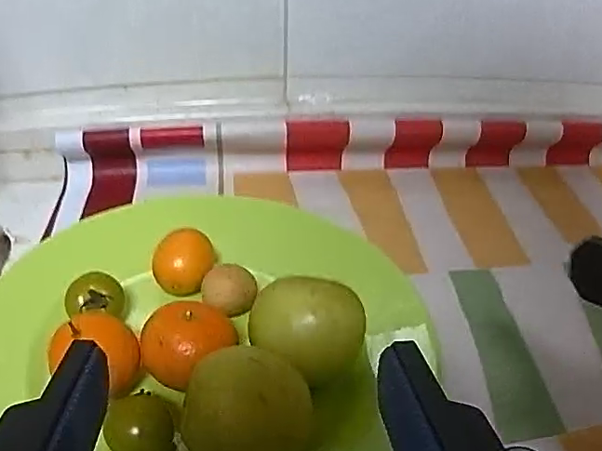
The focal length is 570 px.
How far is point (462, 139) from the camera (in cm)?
37.8
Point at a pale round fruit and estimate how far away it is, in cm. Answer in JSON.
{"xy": [314, 323], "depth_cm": 22.2}
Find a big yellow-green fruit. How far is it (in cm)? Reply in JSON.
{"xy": [247, 411], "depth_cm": 18.6}
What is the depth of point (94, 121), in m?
0.381
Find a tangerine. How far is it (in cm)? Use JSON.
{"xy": [184, 331], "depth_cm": 22.8}
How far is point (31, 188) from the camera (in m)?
0.392
